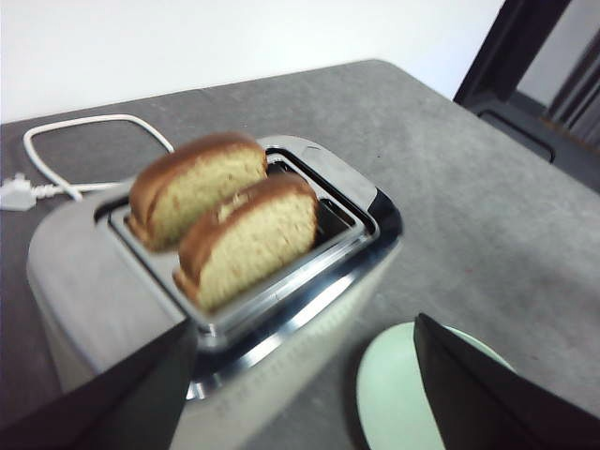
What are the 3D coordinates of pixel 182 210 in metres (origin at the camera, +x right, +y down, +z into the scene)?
(-0.081, -0.010, 0.276)

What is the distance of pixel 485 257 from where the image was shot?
637 mm

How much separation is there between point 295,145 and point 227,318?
0.188m

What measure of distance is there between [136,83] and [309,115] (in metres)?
0.304

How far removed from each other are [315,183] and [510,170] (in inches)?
25.72

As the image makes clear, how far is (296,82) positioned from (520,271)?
0.565 meters

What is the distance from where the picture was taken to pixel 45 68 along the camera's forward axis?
56.7cm

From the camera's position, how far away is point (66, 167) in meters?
0.541

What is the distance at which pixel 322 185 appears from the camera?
0.353 metres

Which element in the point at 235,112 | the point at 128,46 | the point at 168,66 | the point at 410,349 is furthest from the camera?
the point at 235,112

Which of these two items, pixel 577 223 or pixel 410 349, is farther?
pixel 577 223

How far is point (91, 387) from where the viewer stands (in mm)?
84

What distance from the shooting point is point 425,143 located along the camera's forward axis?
844 mm

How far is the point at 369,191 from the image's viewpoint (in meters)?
0.358

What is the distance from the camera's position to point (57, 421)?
0.239 feet

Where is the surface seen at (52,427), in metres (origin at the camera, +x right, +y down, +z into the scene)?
(-0.043, 0.034, 0.071)

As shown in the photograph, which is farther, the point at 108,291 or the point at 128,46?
the point at 128,46
